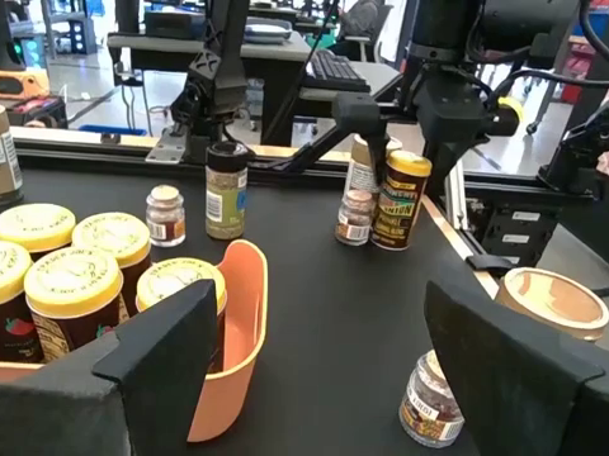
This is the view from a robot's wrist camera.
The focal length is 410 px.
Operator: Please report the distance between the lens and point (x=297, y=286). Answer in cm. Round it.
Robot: Depth: 42 centimetres.
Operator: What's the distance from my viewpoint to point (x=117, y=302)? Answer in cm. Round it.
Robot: That's 23 centimetres.
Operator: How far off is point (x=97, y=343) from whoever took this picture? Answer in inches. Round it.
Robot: It's 3 inches away.
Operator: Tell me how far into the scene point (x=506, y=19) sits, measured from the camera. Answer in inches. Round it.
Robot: It's roughly 14 inches from the lens.
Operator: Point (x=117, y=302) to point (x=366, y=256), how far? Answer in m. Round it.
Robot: Best guess: 0.31 metres.
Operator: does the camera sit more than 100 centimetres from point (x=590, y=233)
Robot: Yes
